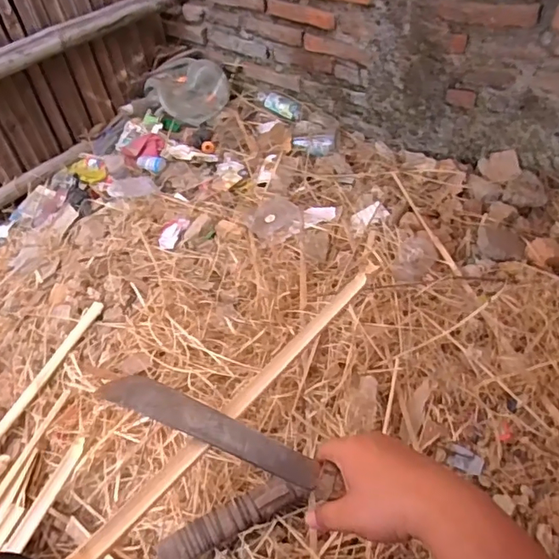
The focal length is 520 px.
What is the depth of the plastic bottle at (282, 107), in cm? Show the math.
Edge pixels: (257, 97), (302, 112)
Actual size ≈ 13.9 cm
Apparent size = √((302 − 257)² + (112 − 97)²) = 47 px
Depth = focal length × actual size ÷ apparent size = 520 × 13.9 ÷ 47 = 153.8 cm
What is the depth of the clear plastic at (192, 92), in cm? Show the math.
Edge pixels: (161, 107), (227, 78)
Actual size ≈ 21.8 cm
Apparent size = √((227 − 161)² + (107 − 78)²) = 72 px
Depth = focal length × actual size ÷ apparent size = 520 × 21.8 ÷ 72 = 157.4 cm
